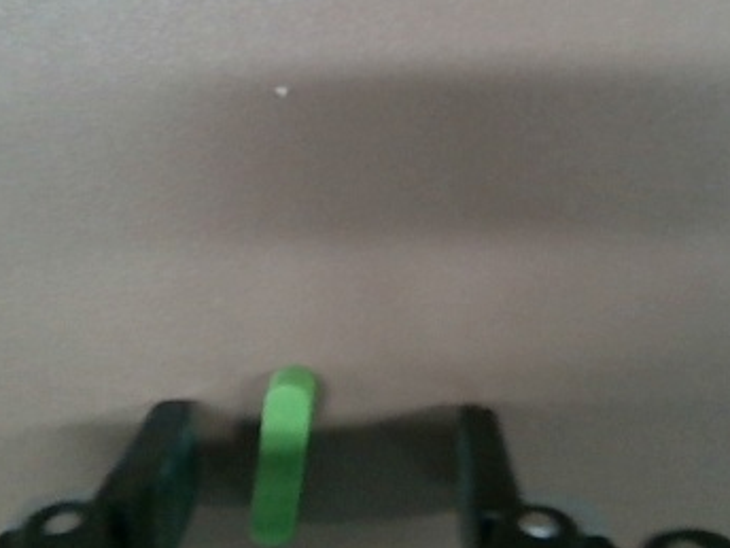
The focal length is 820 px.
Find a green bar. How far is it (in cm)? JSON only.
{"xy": [287, 406], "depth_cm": 14.9}
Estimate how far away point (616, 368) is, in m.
0.156
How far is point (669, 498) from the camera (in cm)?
16.1
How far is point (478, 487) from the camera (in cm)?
12.7
